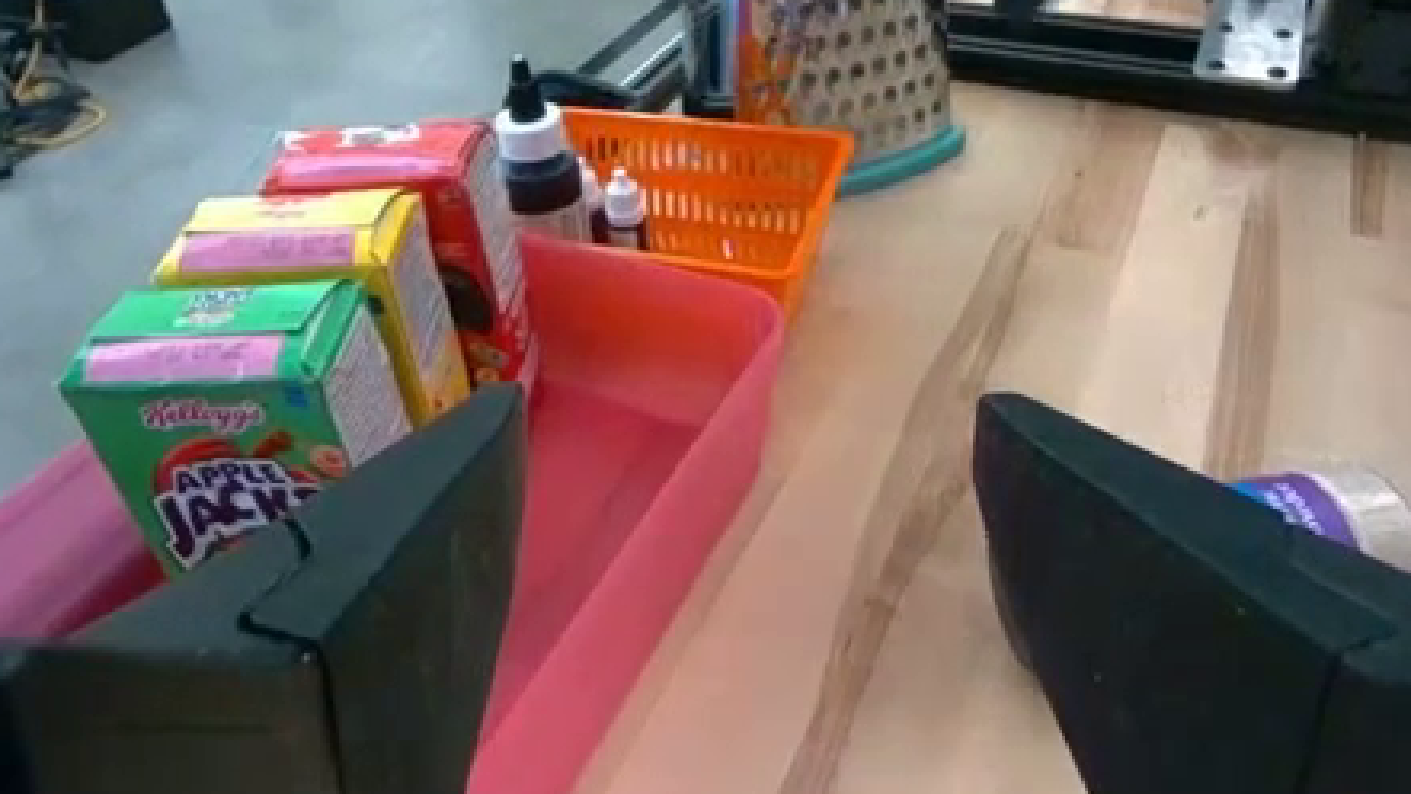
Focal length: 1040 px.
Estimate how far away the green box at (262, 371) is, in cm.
28.7
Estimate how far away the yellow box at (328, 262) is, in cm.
32.9
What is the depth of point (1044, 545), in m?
0.091
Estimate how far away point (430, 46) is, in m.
2.848
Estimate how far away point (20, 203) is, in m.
2.367
